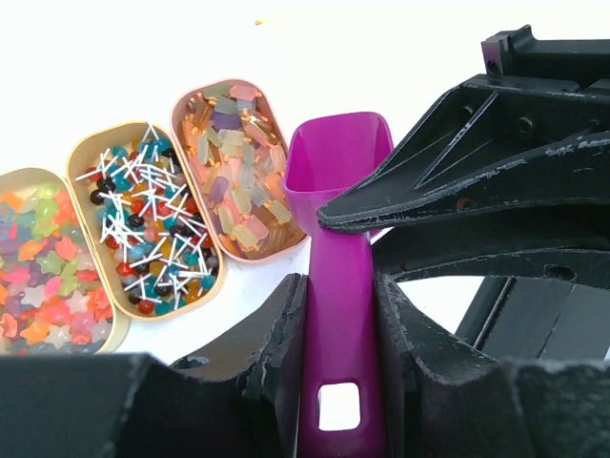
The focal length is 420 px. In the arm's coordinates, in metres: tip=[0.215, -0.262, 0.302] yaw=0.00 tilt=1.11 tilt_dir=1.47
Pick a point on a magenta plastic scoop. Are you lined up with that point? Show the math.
Magenta plastic scoop: pixel (341, 143)
Where the gripper would land, going straight down: (343, 284)
Offset right in the image ≈ 0.008 m
Offset up in the image ≈ 0.080 m
Image right, in the arm's axes = (cos(yaw), sin(yaw)) = (cos(0.00), sin(0.00)) = (1.000, 0.000)
Image up, in the arm's axes = (-sin(yaw), cos(yaw)) = (0.000, 1.000)
Move = offset right × image right + offset up × image up = 0.008 × (1.000, 0.000) + 0.080 × (0.000, 1.000) = (0.008, 0.080) m
Goal = tip + move = (0.215, -0.262) + (0.008, 0.080) = (0.223, -0.182) m
Distance to move = √(0.008² + 0.080²) = 0.080 m
Lined up (within 0.02 m)? 0.080 ≥ 0.02, so no
